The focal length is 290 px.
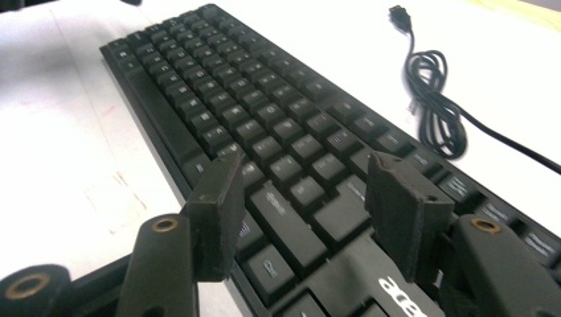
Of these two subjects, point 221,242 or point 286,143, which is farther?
point 286,143

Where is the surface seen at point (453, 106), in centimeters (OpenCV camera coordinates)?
(10.9, -3.3, 18.0)

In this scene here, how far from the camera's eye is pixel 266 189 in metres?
0.152

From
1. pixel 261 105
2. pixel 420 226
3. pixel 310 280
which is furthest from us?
pixel 261 105

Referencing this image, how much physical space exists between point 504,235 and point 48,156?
260 mm

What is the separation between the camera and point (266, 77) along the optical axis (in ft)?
0.701

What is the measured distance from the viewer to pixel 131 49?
0.263 m

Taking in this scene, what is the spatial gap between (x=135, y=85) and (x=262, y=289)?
187 millimetres

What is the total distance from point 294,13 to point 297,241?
27.8 cm

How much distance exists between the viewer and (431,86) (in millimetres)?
220

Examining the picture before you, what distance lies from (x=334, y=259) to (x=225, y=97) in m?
0.132

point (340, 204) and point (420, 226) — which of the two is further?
point (340, 204)

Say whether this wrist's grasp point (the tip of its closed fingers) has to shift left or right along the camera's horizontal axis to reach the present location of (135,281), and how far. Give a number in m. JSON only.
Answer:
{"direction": "left", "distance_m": 0.035}

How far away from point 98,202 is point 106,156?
3.9cm

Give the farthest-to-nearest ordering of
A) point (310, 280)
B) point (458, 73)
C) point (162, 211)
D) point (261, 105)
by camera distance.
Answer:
point (458, 73)
point (261, 105)
point (162, 211)
point (310, 280)

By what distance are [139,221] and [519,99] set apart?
11.00 inches

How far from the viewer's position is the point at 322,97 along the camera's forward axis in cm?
19.8

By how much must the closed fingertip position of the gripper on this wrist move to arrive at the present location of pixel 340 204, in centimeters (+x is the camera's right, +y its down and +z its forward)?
(2.1, 1.6, 3.0)

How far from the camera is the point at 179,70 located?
235mm

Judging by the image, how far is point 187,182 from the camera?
0.165m

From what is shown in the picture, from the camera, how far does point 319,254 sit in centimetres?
12.9

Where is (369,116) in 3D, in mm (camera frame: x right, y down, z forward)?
(56, -26, 179)

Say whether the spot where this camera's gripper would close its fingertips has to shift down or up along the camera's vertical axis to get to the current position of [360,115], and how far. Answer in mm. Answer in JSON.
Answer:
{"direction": "up", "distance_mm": 34}

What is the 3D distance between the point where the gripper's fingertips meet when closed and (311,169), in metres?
0.047

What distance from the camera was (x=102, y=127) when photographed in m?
0.222

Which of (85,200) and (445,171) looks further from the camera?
(85,200)

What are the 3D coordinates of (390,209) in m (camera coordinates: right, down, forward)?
(0.032, 0.015, 0.083)
